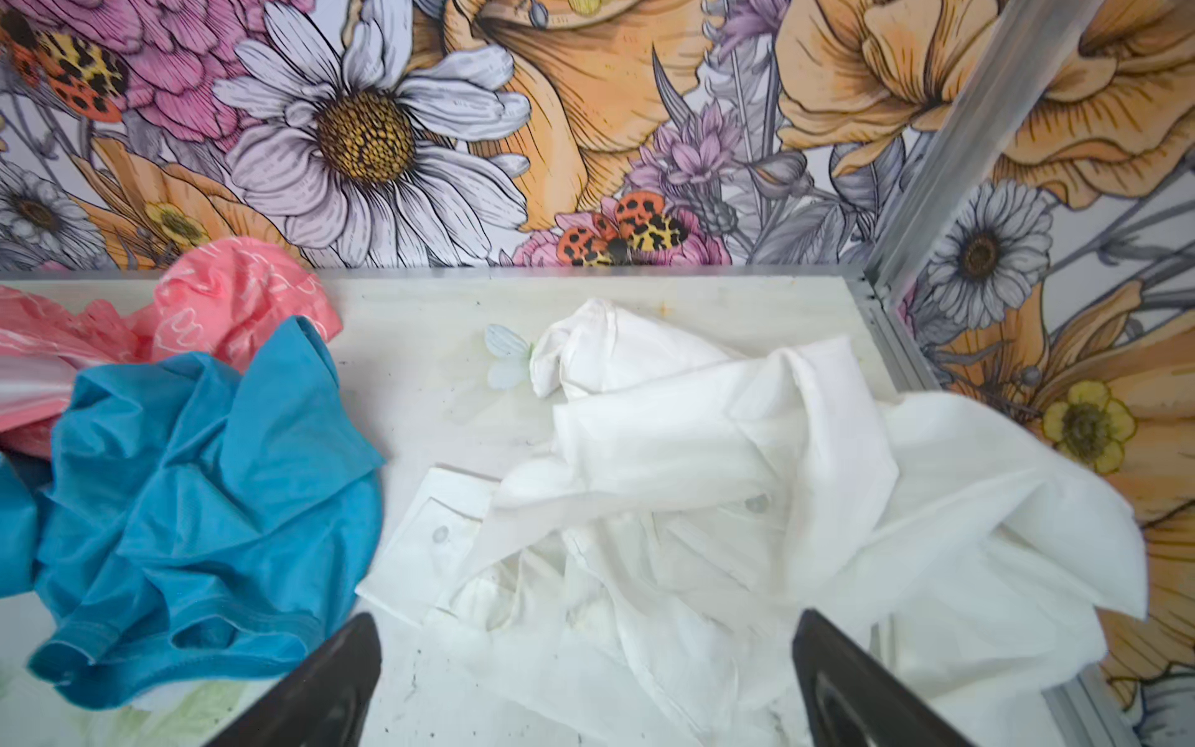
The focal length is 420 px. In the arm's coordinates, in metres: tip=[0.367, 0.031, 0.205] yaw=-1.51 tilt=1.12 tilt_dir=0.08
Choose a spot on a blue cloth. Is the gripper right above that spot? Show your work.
Blue cloth: at (209, 512)
Where the gripper would land: (598, 699)
Gap right in the picture ~ -0.248 m
Gap up in the picture ~ 0.093 m
Picture right, in the arm's axes = (cos(yaw), sin(yaw)) = (cos(-1.51), sin(-1.51)) = (0.061, -0.998)
Picture up, in the arm's axes = (-sin(yaw), cos(yaw)) = (0.998, 0.061)
Move = gap right * picture right + gap up * picture up = -0.248 * (0.061, -0.998) + 0.093 * (0.998, 0.061) = (0.078, 0.253) m
Target = tip + move = (0.367, 0.031) + (0.078, 0.253) = (0.445, 0.284) m
Distance to move = sqrt(0.078**2 + 0.253**2) = 0.265 m
Lined up (within 0.02 m)? 0.265 >= 0.02, so no
